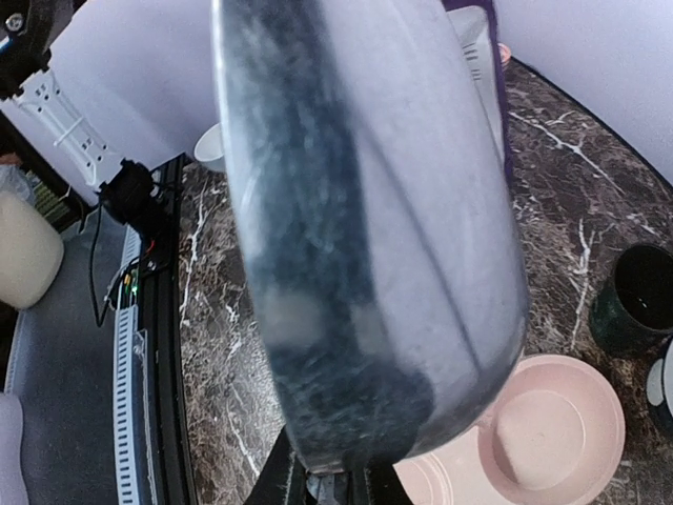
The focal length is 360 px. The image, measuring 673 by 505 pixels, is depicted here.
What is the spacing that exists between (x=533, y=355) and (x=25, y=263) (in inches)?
33.70

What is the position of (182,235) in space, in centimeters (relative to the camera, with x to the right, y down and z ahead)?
(-23.7, -3.0, 56.3)

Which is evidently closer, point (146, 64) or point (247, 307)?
point (247, 307)

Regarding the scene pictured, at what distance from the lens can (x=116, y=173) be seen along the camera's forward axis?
45.4 cm

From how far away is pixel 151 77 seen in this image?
578 millimetres

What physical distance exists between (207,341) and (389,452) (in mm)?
406

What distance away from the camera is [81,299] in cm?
55.9

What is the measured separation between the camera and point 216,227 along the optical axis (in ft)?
1.79

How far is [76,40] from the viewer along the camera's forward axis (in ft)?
1.54

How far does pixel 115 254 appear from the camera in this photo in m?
0.60

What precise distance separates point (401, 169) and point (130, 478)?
1.585ft

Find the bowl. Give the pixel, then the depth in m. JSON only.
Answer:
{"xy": [558, 431], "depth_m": 0.250}

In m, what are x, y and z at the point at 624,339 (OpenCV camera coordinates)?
(0.262, 0.076, 0.237)

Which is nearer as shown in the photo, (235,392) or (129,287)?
(235,392)

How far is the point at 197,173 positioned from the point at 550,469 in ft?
2.31

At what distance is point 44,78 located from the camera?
32.8 cm

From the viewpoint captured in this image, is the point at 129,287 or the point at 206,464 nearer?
the point at 206,464

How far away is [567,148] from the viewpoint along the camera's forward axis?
16.86 inches
